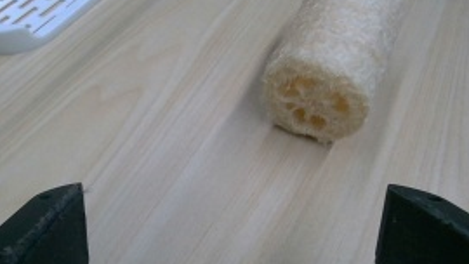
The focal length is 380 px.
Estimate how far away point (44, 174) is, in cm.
17.6
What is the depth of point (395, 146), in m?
0.18
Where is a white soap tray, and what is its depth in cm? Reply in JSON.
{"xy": [14, 9], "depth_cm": 24.2}
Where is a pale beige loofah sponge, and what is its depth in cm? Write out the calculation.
Location: (323, 72)
Edges: (286, 33), (382, 69)
Span in the image = √((382 − 286)² + (69 − 33)²) = 103 px
Physical span ≈ 4.3 cm
Depth = focal length × physical span ÷ span in the image = 380 × 4.3 ÷ 103 = 15.9 cm
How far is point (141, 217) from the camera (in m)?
0.16
